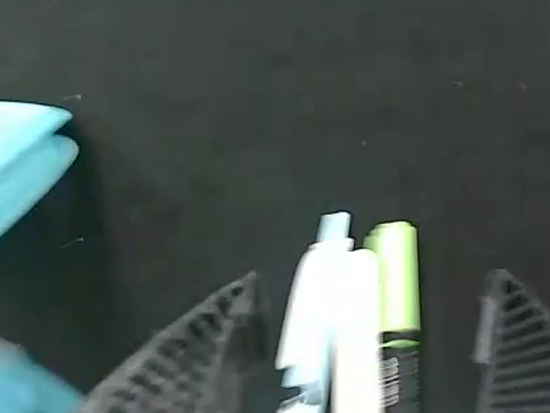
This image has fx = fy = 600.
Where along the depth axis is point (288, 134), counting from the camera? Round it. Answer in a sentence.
In camera coordinates, point (288, 134) has a depth of 25 centimeters.
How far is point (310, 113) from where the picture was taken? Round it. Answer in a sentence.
Point (310, 113) has a depth from the camera of 26 centimeters.
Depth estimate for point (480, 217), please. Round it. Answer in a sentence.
In this image, the depth of point (480, 217) is roughly 23 centimeters.
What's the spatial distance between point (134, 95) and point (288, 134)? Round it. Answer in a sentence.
Between point (134, 95) and point (288, 134), the distance is 7 centimeters.
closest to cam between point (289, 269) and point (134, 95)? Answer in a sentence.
Point (289, 269) and point (134, 95) differ in depth, and the closer of them is point (289, 269).
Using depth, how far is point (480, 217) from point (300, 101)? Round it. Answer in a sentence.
The estimated distance from point (300, 101) to point (480, 217) is 9 centimeters.
